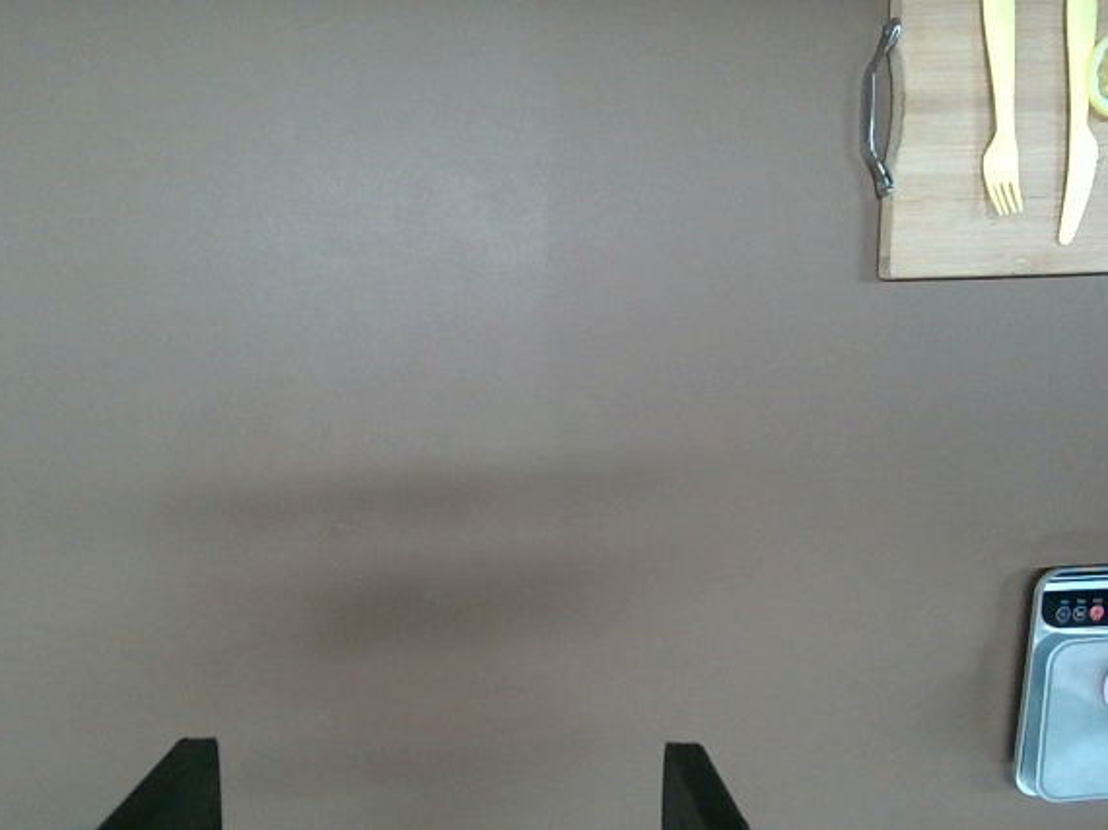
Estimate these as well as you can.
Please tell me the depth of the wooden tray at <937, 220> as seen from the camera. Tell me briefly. Depth: 552 millimeters.
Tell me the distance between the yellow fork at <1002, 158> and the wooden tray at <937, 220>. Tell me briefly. I'd say 60 millimeters.
